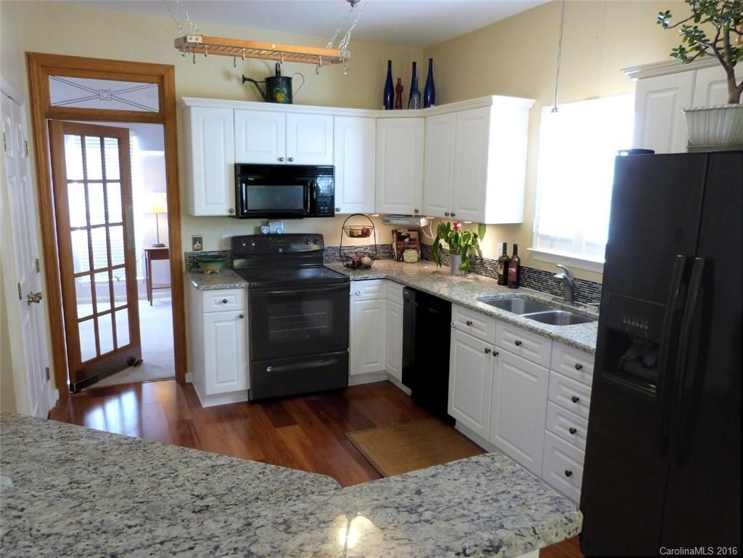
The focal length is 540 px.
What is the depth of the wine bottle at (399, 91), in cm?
439.9
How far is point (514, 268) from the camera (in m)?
3.696
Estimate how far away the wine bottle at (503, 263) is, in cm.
383.7
